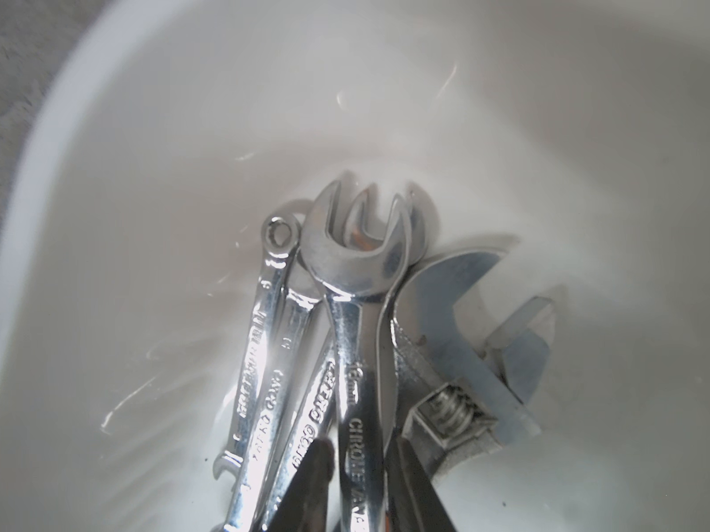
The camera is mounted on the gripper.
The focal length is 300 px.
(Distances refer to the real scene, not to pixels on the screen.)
[INFO] measured distance the point at x=160, y=451 to the point at x=387, y=426: 96 millimetres
[INFO] lens-to-point at x=387, y=426 distance: 91 millimetres
[INFO] the point at x=592, y=457 camera depth: 93 millimetres
[INFO] the point at x=160, y=451 camera depth: 120 millimetres
[INFO] the point at x=527, y=483 depth estimate: 96 millimetres
[INFO] the point at x=266, y=288 depth (from camera): 102 millimetres
[INFO] range the point at x=266, y=288 to the point at x=593, y=303: 103 millimetres
